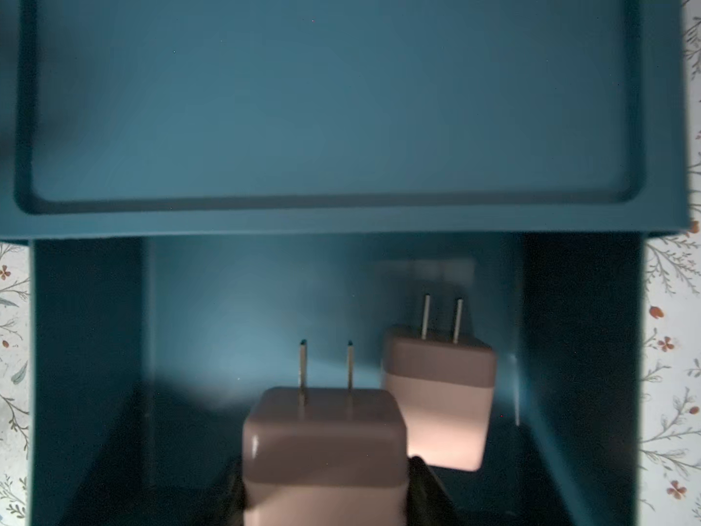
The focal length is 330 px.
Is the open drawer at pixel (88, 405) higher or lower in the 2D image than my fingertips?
higher
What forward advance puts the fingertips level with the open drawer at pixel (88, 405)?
1.6 inches
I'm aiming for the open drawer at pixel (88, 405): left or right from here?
left
